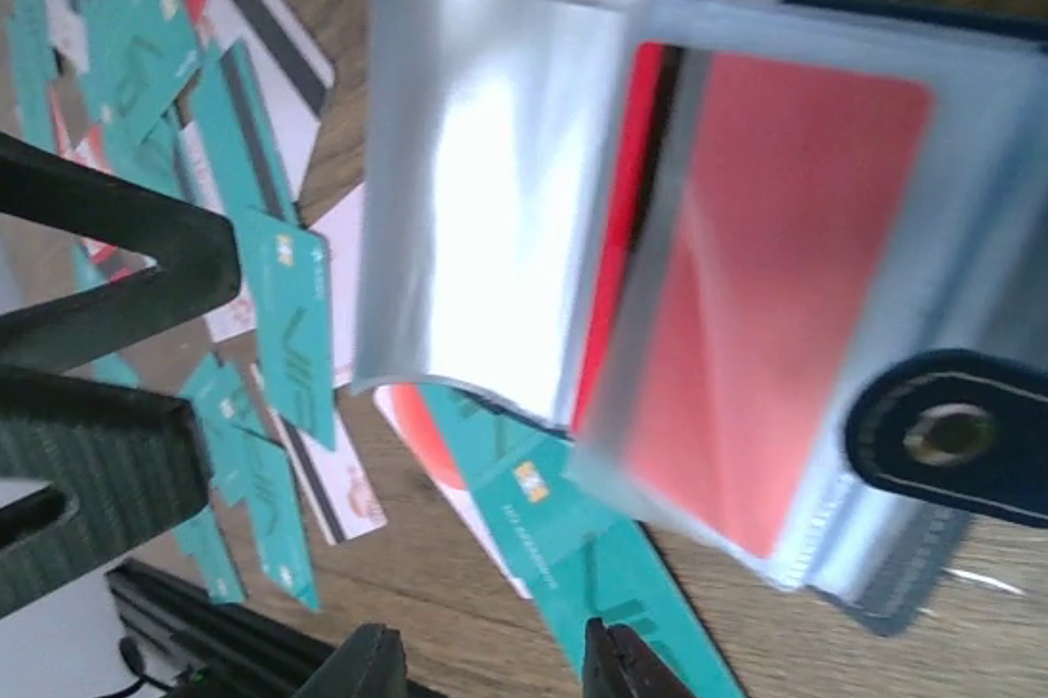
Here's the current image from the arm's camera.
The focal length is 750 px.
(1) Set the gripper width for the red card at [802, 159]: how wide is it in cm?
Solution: I'd estimate 3.4 cm.
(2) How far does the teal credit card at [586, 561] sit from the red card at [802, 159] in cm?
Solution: Close to 11.9 cm.
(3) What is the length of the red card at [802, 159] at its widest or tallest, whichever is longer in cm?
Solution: Best guess, 8.4 cm.
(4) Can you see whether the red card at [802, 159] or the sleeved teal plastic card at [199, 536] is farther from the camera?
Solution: The sleeved teal plastic card is the more distant one.
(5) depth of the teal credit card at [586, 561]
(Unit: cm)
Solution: I'd estimate 20.1 cm.
